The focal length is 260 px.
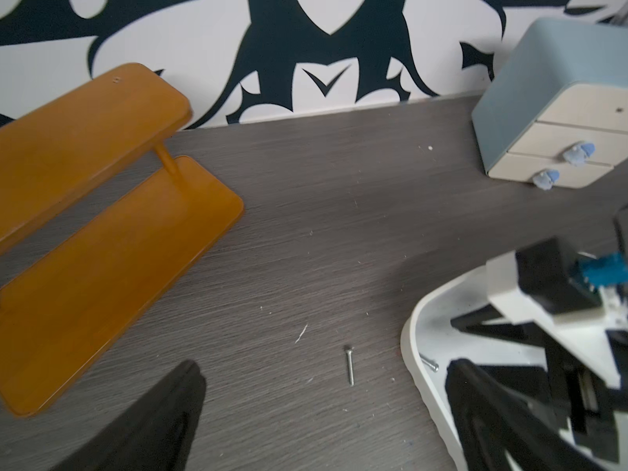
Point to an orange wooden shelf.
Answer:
(78,204)

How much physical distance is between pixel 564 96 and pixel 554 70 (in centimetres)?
3.2

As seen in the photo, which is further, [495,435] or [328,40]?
[328,40]

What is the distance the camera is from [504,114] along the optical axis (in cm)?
38.5

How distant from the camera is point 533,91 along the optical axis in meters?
0.333

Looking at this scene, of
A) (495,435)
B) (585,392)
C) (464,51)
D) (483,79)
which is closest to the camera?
(495,435)

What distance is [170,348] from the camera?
0.298m

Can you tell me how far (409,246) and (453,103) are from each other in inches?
12.50

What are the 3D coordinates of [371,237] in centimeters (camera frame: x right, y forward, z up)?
(8.0, 36.6, -0.2)

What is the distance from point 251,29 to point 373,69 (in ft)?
0.703

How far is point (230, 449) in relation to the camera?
0.265 m

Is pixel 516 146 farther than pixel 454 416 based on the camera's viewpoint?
Yes

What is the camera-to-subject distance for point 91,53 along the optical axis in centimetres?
31.8

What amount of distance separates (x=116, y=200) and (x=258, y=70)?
0.272 m

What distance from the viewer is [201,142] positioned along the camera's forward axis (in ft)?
1.384

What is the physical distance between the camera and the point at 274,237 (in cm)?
35.9

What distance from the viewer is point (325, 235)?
0.364m

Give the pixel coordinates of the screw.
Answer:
[428, 363]

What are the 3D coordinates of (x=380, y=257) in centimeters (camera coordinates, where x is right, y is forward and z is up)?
(9.0, 35.4, -2.7)
